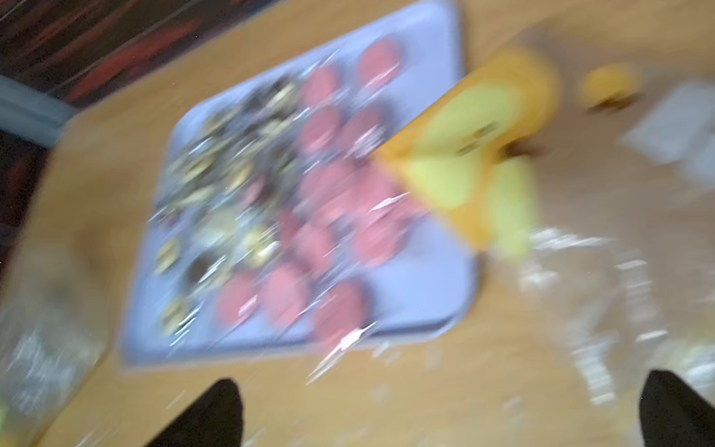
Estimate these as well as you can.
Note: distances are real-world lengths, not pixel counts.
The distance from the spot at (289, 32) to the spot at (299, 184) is 218 millimeters.
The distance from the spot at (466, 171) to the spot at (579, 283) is 79 millimeters.
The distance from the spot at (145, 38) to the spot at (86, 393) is 454 millimeters.
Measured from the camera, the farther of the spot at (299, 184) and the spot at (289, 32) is the spot at (289, 32).
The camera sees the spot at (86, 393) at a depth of 524 millimeters.
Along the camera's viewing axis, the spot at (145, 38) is 678 millimeters out.
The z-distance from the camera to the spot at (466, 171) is 228 millimeters.
